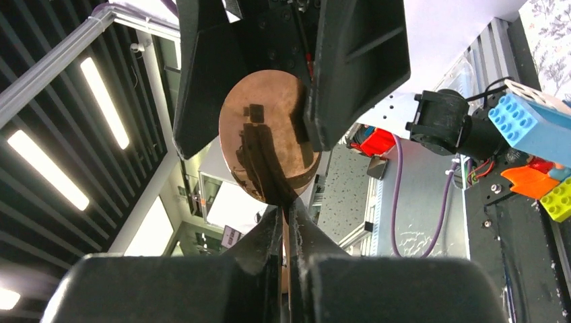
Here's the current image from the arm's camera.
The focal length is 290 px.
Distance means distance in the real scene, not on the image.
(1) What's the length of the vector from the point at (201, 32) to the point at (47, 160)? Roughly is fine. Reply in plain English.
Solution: approx 356 centimeters
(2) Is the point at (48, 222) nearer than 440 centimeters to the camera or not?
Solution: Yes.
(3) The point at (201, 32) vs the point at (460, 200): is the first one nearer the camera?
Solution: Yes.
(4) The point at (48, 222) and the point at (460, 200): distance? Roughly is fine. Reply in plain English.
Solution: Straight line: 395 centimeters.
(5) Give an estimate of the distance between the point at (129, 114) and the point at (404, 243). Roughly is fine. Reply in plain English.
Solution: About 395 centimeters apart.
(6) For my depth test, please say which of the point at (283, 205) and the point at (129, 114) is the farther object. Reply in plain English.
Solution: the point at (129, 114)
